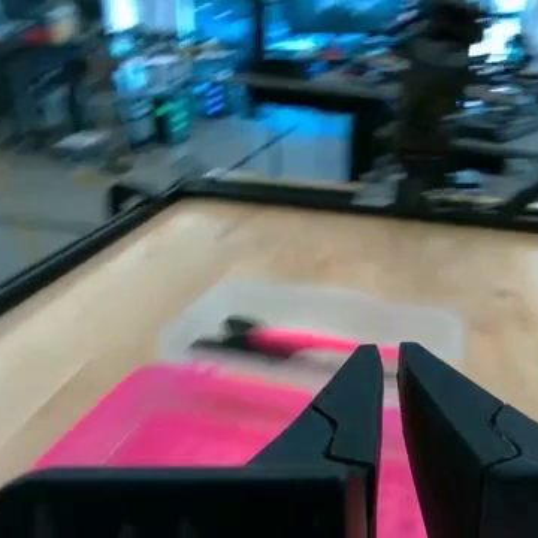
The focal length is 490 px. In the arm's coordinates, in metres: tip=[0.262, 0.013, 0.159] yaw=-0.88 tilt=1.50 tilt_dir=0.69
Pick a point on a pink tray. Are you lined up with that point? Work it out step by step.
Pink tray: pixel (180, 441)
Where the gripper would land, going straight down: below the image
Error right in the image ≈ -0.101 m
Error up in the image ≈ 0.145 m
Image right, in the arm's axes = (cos(yaw), sin(yaw)) = (cos(-0.88), sin(-0.88)) = (0.637, -0.771)
Image up, in the arm's axes = (-sin(yaw), cos(yaw)) = (0.771, 0.637)
Move = error right × image right + error up × image up = -0.101 × (0.637, -0.771) + 0.145 × (0.771, 0.637) = (0.047, 0.170) m
Target = tip + move = (0.262, 0.013) + (0.047, 0.170) = (0.309, 0.183) m
Length of the move = √(0.047² + 0.170²) = 0.176 m
Lined up (within 0.02 m)? 0.176 ≥ 0.02, so no
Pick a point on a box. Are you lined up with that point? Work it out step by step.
Box: pixel (307, 322)
Where the gripper would land, going straight down: below the image
Error right in the image ≈ -0.031 m
Error up in the image ≈ 0.288 m
Image right, in the arm's axes = (cos(yaw), sin(yaw)) = (cos(-0.88), sin(-0.88)) = (0.637, -0.771)
Image up, in the arm's axes = (-sin(yaw), cos(yaw)) = (0.771, 0.637)
Move = error right × image right + error up × image up = -0.031 × (0.637, -0.771) + 0.288 × (0.771, 0.637) = (0.202, 0.207) m
Target = tip + move = (0.262, 0.013) + (0.202, 0.207) = (0.464, 0.220) m
Length of the move = √(0.202² + 0.207²) = 0.289 m
Lined up (within 0.02 m)? 0.289 ≥ 0.02, so no
